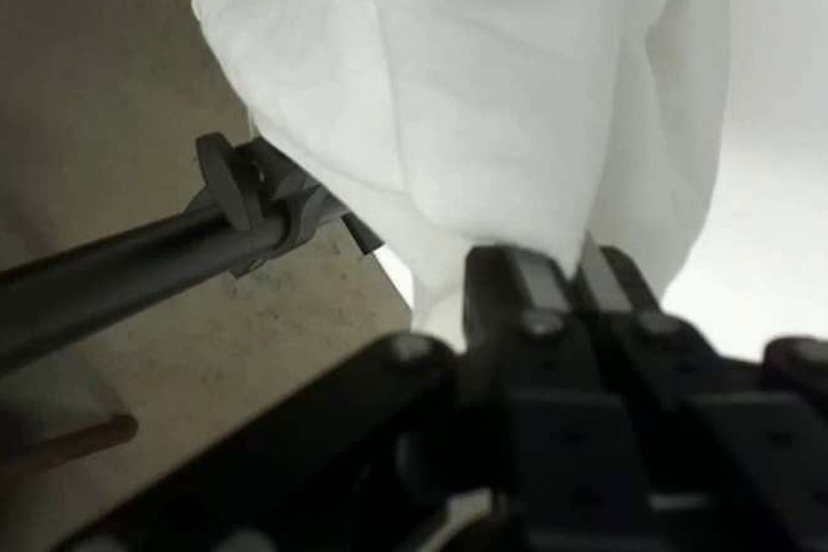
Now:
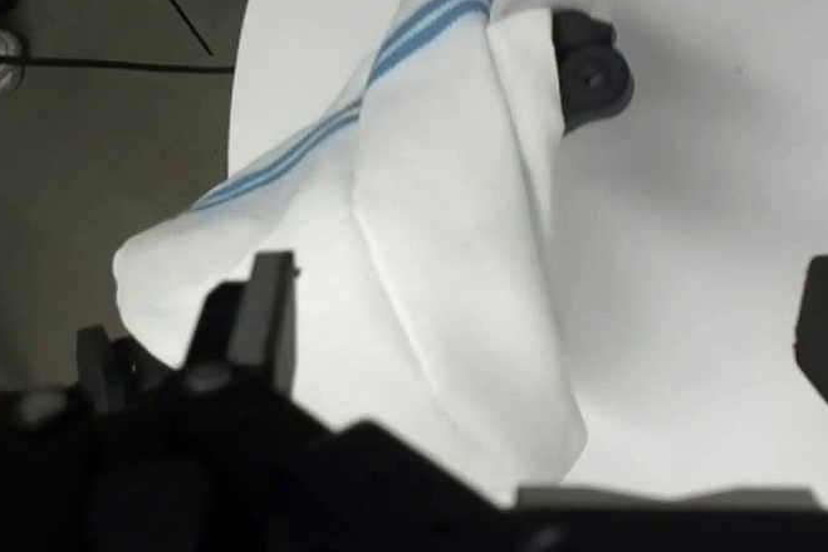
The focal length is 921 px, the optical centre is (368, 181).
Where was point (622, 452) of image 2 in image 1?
[748, 215]
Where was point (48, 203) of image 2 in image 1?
[57, 100]
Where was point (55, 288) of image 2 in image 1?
[82, 185]
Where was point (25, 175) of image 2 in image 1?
[27, 76]
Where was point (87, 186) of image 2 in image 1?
[94, 77]
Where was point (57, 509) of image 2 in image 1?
on the gripper
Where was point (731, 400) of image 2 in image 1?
out of view
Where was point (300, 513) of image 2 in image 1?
on the gripper
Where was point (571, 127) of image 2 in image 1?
out of view
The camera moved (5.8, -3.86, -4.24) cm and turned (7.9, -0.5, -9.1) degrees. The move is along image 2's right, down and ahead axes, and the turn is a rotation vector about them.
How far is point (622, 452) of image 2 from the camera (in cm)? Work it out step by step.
Same point in image 1: (748, 215)
Lens distortion: small
Corrected for the turn = (748, 215) rotated by (-7.9, 0.5, 9.1) degrees = (744, 406)
Shift in x = 744 - 622 = 122 px
Pixels from centre = 744 - 368 = 376 px
Depth = (focal length * move right - pixels from centre * move ahead) / shift = (921 * 5.8 - 376 * (-4.24)) / 122 = (5341.8 - (-1594.24)) / 122 = 6936.04 / 122 = 56.9 cm
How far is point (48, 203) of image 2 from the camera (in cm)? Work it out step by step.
Same point in image 1: (57, 100)
Lens distortion: small
Corrected for the turn = (57, 100) rotated by (-7.9, 0.5, 9.1) degrees = (74, 180)
Shift in x = 74 - 48 = 26 px
Pixels from centre = 74 - 368 = -294 px
Depth = (focal length * move right - pixels from centre * move ahead) / shift = (921 * 5.8 - (-294) * (-4.24)) / 26 = (5341.8 - 1246.56) / 26 = 4095.24 / 26 = 157.5 cm
